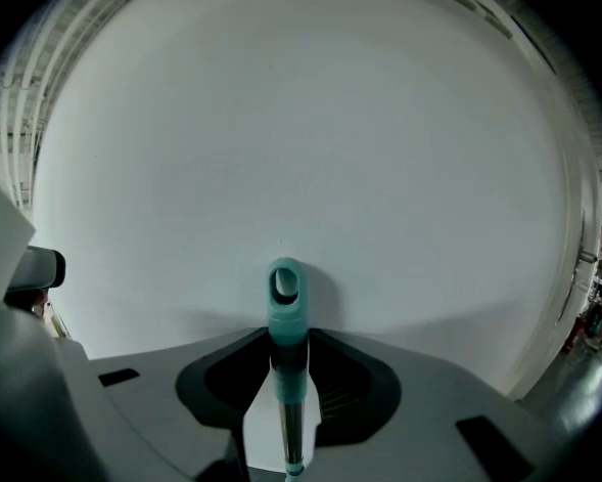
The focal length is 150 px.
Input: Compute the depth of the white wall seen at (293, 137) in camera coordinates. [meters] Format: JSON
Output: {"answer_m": 0.080}
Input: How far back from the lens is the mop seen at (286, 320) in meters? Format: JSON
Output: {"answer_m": 0.087}
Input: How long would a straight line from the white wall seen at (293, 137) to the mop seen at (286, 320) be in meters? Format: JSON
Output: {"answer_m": 0.108}
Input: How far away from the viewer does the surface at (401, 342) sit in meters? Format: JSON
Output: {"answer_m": 0.100}
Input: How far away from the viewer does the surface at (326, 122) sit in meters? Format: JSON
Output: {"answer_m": 0.078}
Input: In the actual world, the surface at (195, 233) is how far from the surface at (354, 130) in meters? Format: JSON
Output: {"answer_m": 0.119}
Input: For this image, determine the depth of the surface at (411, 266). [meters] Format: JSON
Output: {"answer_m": 0.083}
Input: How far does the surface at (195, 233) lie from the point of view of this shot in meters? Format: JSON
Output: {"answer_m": 0.092}
